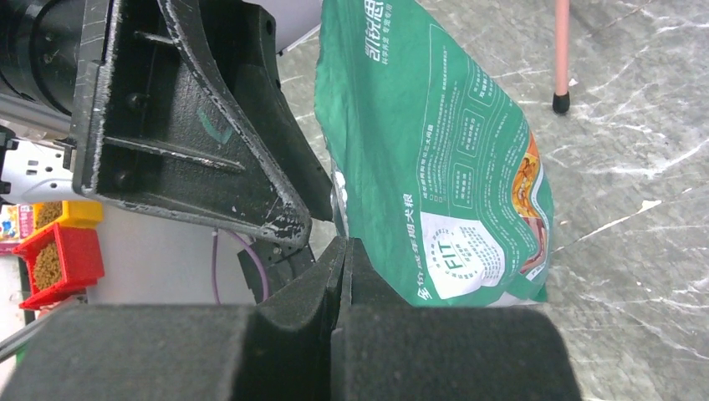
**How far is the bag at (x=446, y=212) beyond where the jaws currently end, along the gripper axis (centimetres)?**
about 6.2 cm

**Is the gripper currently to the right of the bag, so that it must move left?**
no

